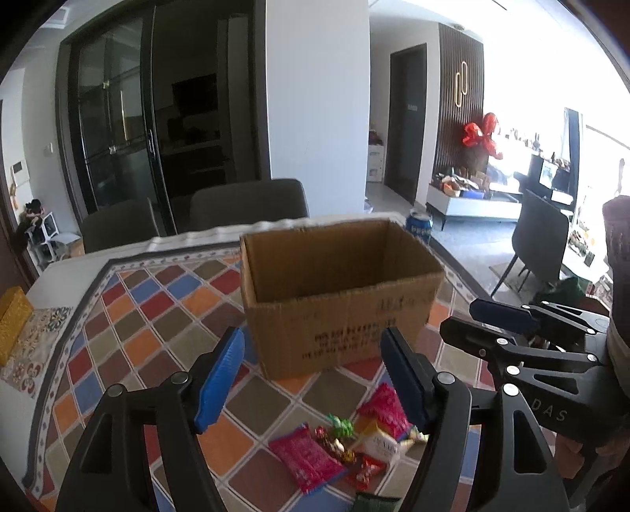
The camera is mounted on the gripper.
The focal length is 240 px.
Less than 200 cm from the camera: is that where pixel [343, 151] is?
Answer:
Yes.
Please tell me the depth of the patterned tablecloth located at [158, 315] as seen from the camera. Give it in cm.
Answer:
39.8 cm.
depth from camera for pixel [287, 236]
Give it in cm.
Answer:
33.8 cm.
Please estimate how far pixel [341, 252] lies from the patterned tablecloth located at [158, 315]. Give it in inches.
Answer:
14.4 in.
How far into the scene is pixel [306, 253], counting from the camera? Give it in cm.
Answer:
36.2 cm.
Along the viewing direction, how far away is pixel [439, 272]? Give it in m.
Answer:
0.268 m.
